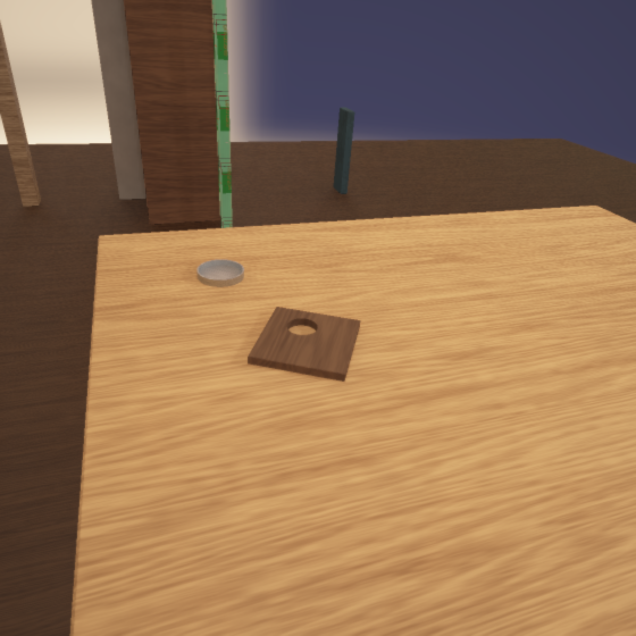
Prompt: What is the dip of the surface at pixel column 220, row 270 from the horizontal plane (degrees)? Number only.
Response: 1

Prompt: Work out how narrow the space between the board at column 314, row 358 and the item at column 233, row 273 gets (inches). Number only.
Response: 3

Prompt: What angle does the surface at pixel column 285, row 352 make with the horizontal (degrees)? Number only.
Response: 0

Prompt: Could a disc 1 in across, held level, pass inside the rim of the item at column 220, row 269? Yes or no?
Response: yes

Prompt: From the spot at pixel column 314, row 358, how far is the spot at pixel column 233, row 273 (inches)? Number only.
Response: 7

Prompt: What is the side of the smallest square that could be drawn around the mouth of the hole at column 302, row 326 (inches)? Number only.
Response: 1

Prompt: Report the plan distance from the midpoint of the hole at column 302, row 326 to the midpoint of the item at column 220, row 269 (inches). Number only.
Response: 6

